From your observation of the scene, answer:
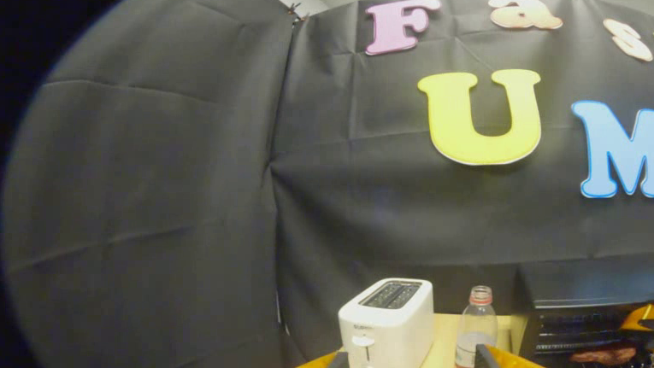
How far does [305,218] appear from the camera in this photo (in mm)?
858

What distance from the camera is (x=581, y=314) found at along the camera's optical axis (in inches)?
8.25

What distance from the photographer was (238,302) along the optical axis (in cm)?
67.5

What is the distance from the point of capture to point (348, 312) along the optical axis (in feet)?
1.342

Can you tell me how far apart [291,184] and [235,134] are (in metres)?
0.258

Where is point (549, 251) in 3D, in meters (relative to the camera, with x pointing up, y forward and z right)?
(-0.177, 0.504, 0.558)

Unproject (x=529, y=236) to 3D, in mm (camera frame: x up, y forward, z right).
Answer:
(-134, 539, 506)

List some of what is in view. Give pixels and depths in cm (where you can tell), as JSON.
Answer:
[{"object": "white boxy toaster", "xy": [387, 330], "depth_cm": 36.1}, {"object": "black electric oven", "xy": [592, 320]}, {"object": "clear plastic bottle", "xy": [474, 341]}]

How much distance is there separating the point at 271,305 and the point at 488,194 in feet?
2.384

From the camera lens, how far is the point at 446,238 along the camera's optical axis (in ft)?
2.135

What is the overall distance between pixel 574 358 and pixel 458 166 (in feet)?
1.927

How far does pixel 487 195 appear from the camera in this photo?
24.07 inches

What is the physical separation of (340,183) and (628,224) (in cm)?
86.1

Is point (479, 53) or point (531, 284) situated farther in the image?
point (479, 53)

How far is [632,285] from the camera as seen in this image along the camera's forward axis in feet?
0.651

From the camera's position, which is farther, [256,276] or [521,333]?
[256,276]

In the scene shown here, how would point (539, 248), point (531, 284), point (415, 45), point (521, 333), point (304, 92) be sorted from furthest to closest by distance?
1. point (304, 92)
2. point (415, 45)
3. point (539, 248)
4. point (531, 284)
5. point (521, 333)

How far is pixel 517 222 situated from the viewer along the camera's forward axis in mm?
561
